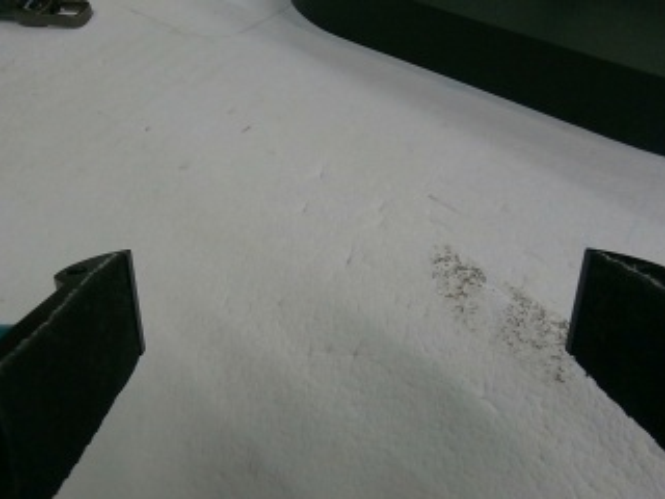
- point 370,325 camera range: 0.14 metres
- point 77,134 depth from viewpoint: 0.19 metres
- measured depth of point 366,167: 0.18 metres
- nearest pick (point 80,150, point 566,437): point 566,437
